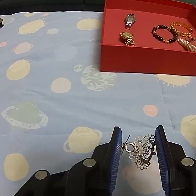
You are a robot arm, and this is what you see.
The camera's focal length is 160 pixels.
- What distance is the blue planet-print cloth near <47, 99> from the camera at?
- roughly 21.2 centimetres
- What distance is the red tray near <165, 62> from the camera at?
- roughly 21.5 centimetres
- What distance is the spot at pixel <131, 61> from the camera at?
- roughly 21.9 centimetres
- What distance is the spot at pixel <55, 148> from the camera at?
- roughly 17.3 centimetres
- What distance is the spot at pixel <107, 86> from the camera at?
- roughly 22.3 centimetres
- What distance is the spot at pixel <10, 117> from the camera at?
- roughly 19.6 centimetres
